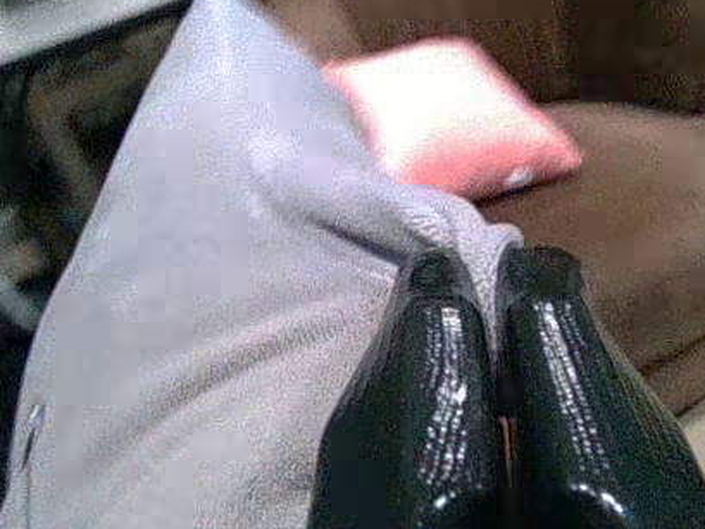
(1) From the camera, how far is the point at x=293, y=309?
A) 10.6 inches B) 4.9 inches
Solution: B
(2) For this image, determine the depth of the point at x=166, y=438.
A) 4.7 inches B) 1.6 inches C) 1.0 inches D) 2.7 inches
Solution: A
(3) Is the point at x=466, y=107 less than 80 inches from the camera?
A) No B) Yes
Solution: B
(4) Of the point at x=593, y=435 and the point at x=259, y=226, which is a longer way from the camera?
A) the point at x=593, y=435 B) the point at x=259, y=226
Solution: B
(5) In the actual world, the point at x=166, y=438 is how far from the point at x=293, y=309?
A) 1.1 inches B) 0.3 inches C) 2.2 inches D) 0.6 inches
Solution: A
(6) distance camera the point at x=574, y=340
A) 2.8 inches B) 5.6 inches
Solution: A
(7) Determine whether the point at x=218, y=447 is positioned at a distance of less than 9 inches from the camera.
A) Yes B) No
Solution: A
